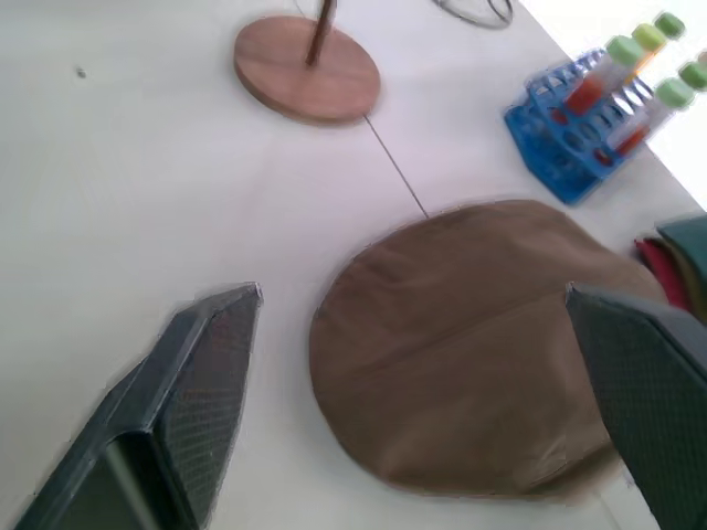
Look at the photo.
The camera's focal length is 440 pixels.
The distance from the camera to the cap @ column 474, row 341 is 0.259 m.
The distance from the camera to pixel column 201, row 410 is 0.068 m.
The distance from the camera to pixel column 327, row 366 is 0.277 m.
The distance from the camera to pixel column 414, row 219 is 0.399 m.
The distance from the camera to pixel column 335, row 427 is 0.258 m.
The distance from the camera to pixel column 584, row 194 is 0.510 m.
